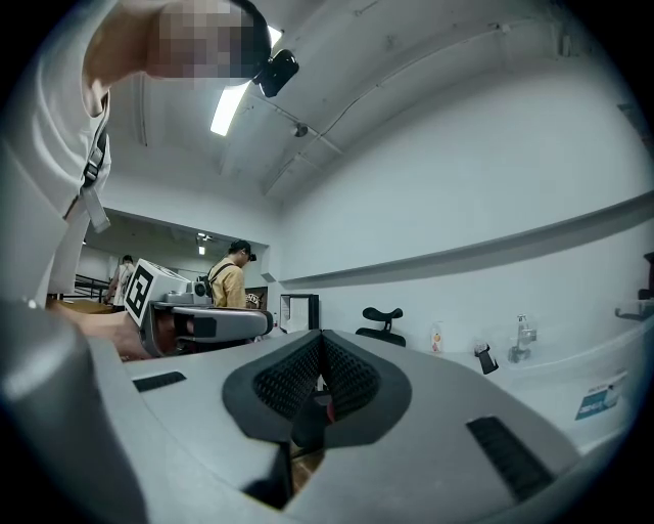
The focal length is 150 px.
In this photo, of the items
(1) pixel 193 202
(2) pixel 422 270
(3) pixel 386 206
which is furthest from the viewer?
(1) pixel 193 202

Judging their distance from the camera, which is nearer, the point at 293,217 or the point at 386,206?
the point at 386,206

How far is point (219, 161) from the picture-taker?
7.069ft

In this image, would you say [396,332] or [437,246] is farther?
[396,332]

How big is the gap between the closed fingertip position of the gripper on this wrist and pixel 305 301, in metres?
1.361

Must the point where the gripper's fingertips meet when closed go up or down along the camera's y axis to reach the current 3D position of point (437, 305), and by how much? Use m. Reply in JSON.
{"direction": "down", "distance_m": 0.302}

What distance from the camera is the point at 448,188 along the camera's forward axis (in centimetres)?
88.5

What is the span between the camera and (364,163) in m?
1.541

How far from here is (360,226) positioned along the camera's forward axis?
1465mm

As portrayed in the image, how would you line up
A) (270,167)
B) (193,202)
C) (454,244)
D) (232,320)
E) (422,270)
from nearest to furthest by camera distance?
1. (232,320)
2. (454,244)
3. (422,270)
4. (193,202)
5. (270,167)

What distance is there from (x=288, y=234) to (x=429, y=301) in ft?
7.304

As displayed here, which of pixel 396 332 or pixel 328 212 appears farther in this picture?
pixel 328 212

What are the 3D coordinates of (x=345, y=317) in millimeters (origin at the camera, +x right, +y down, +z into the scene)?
(236, 651, 1591)

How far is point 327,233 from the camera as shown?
1814 mm

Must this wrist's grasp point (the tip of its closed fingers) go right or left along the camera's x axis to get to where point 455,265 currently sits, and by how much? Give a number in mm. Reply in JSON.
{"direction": "right", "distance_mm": 954}

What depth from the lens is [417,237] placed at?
103.5 centimetres

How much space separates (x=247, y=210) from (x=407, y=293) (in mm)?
2645

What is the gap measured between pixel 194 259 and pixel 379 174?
6.531 metres

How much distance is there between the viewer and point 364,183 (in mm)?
1501

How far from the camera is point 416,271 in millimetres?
1133

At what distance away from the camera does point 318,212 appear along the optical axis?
79.70 inches

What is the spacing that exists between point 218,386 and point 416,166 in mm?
1566

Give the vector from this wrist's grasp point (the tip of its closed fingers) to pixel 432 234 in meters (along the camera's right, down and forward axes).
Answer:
(0.773, -0.212, 0.844)

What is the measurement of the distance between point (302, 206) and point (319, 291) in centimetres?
134.6

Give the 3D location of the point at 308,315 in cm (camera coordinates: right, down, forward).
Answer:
(-14.4, 52.5, 133.6)

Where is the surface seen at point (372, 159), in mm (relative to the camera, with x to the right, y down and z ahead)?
(521, -1059, 1457)

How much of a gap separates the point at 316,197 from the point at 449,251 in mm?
1784
